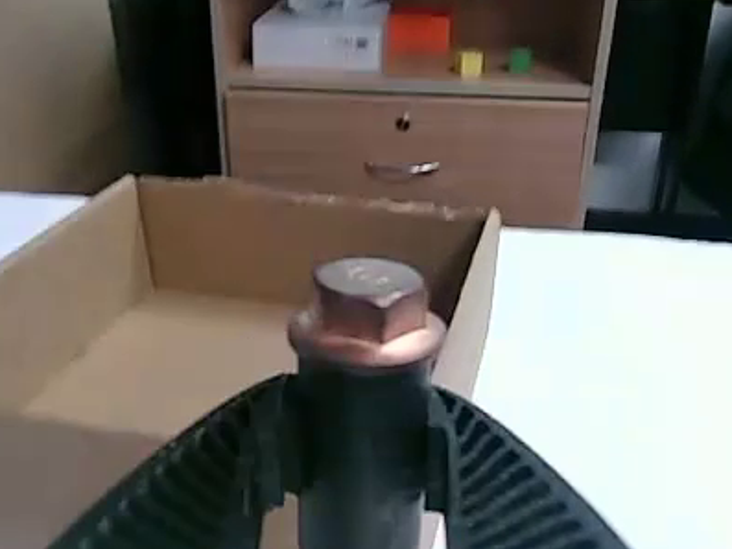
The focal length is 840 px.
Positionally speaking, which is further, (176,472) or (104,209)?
(104,209)

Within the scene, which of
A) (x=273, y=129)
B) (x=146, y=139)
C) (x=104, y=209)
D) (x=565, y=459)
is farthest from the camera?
(x=146, y=139)

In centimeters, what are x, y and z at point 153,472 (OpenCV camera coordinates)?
(-2.7, 2.5, 10.6)

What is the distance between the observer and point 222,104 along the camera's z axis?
0.937 meters

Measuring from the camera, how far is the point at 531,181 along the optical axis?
3.105ft

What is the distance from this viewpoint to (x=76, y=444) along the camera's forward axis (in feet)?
0.645

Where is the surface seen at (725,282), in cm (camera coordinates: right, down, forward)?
(14.7, 0.3, 34.2)

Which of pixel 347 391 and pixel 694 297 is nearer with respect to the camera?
pixel 347 391

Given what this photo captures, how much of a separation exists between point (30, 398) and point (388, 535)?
186mm

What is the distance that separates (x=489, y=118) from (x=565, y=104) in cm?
8.2

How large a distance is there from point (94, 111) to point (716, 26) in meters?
0.956

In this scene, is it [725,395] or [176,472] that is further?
[725,395]

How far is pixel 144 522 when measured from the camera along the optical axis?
9.5 cm

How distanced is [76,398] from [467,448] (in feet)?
0.642

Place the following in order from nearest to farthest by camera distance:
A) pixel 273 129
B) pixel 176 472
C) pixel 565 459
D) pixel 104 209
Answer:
pixel 176 472, pixel 565 459, pixel 104 209, pixel 273 129

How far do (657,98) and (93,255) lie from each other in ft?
4.168

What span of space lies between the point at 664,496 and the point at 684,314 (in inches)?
4.12

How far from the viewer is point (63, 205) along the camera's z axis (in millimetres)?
418

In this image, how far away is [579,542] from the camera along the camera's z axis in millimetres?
93

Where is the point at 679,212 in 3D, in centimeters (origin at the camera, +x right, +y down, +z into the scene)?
(54.6, -10.8, 145.7)

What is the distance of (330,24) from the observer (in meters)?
0.965

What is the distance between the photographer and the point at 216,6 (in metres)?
0.908

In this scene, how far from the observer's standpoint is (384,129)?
935 mm
